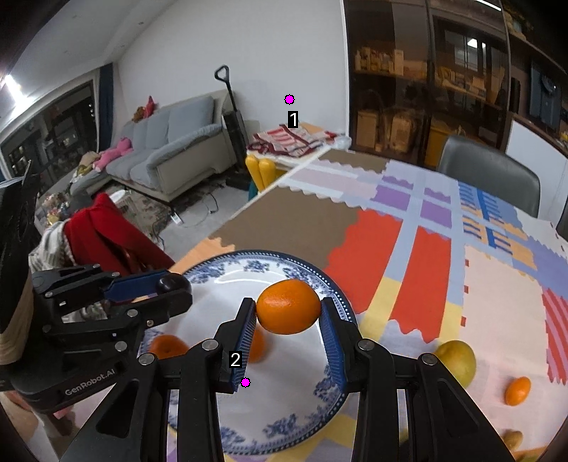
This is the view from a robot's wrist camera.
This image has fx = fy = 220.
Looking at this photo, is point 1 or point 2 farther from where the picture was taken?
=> point 1
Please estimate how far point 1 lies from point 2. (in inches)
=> 67.6 in
